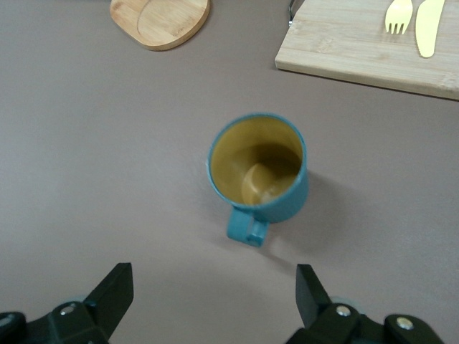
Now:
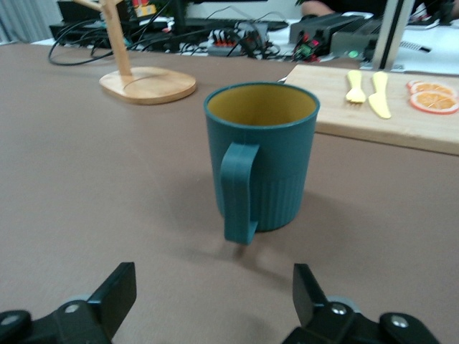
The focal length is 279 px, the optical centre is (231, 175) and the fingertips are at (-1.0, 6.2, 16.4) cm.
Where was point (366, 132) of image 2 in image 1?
[396, 83]
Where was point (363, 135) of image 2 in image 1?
[393, 86]
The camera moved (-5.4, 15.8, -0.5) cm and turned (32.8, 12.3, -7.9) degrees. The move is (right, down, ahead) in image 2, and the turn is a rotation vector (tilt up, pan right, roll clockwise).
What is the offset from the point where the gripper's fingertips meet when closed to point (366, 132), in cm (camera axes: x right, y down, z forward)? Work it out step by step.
Match in image 1: (396, 83)
Lens distortion: small
Corrected for the turn = (396, 83) rotated by (-32.8, -12.3, 7.9) degrees = (322, 266)
Shift in y = 266 − 132 = 134 px
Pixels from centre = 266 − 175 = 91 px
Depth = (focal length × move down − pixels from centre × move ahead) / shift = (279 × 15.8 − 91 × (-0.5)) / 134 = (4408.2 − (-45.5)) / 134 = 4453.7 / 134 = 33.2 cm
Right of the camera ≈ 16.3 cm
Down from the camera ≈ -5.2 cm
Offset = (right, down, depth) − fingertips = (16.3, -5.2, 33.2) − (-1.0, 6.2, 16.4) = (17.3, -11.4, 16.8) cm
If I closed now, would that point be between the fingertips? no
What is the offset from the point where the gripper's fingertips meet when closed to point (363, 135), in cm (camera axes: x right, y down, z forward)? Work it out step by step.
Match in image 1: (393, 86)
Lens distortion: small
Corrected for the turn = (393, 86) rotated by (-32.8, -12.3, 7.9) degrees = (320, 269)
Shift in y = 269 − 135 = 134 px
Pixels from centre = 269 − 175 = 94 px
Depth = (focal length × move down − pixels from centre × move ahead) / shift = (279 × 15.8 − 94 × (-0.5)) / 134 = (4408.2 − (-47)) / 134 = 4455.2 / 134 = 33.2 cm
Right of the camera ≈ 15.9 cm
Down from the camera ≈ -4.7 cm
Offset = (right, down, depth) − fingertips = (15.9, -4.7, 33.2) − (-1.0, 6.2, 16.4) = (16.9, -10.9, 16.8) cm
If I closed now, would that point be between the fingertips? no
